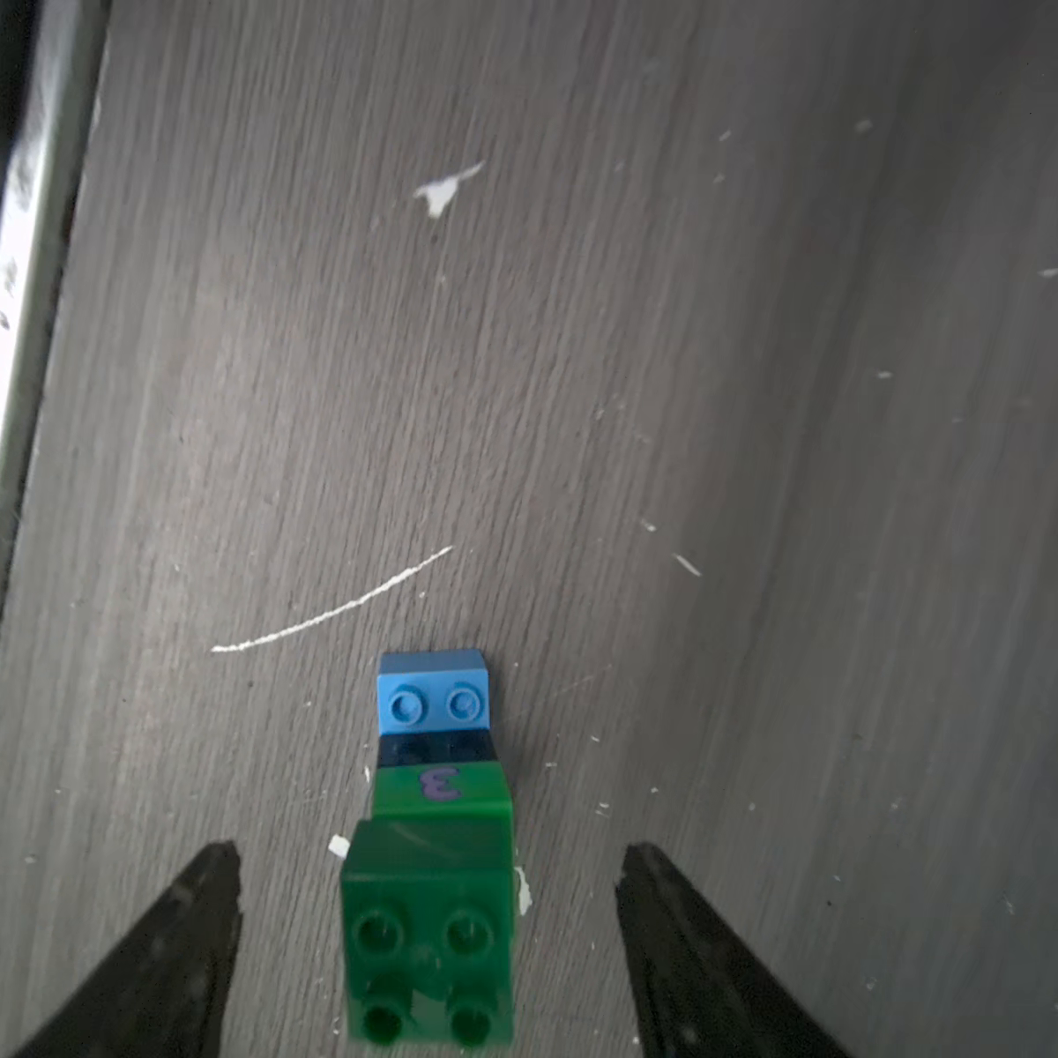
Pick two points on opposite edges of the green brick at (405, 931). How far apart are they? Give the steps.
Actual span ≈ 3.1 cm
Edges: (344, 931), (511, 931)
Span in pixels = 511 - 344 = 167 px
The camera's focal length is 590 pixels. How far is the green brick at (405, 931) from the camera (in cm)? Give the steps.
Depth = focal length · actual span / span in pixels = 590 · 3.1 / 167 = 11.0 cm
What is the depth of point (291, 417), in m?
0.177
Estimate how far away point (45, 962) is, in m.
0.191
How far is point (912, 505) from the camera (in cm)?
18.6
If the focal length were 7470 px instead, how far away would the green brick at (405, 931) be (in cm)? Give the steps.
Depth = focal length · actual span / span in pixels = 7470 · 3.1 / 167 = 138.7 cm
